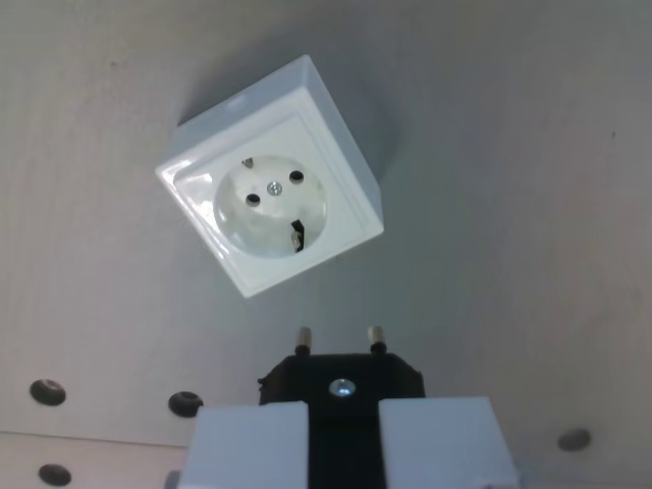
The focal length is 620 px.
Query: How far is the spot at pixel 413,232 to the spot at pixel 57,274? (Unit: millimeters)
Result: 165 millimeters.
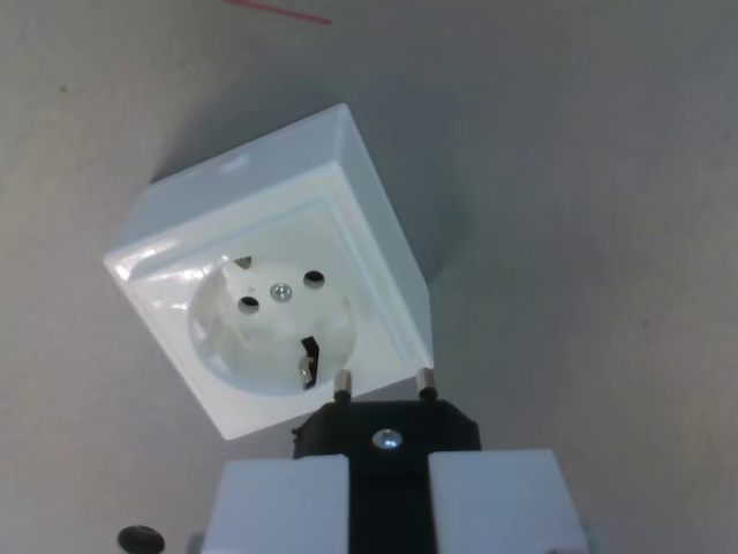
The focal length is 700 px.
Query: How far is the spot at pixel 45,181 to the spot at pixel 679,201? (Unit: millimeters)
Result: 182 millimeters.
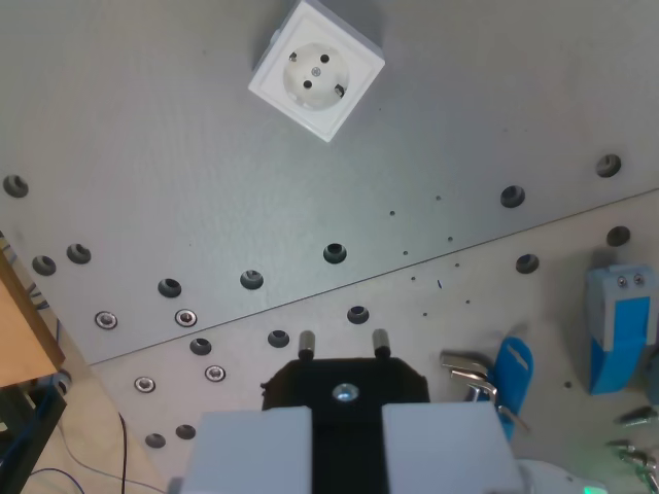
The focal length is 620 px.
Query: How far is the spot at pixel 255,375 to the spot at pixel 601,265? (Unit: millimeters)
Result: 298 millimeters.
